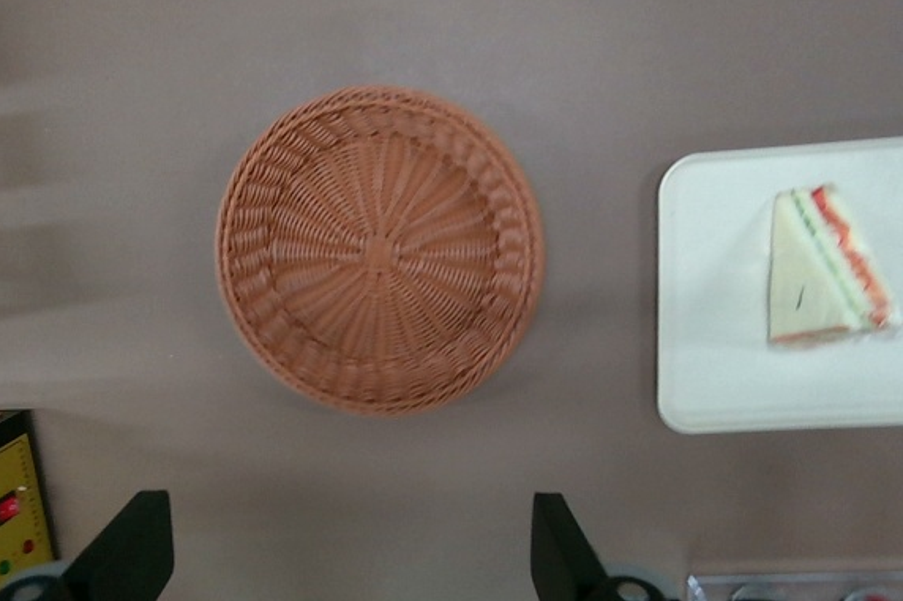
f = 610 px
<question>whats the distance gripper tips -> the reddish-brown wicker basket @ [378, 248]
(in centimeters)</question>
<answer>43.1 cm, roughly.</answer>
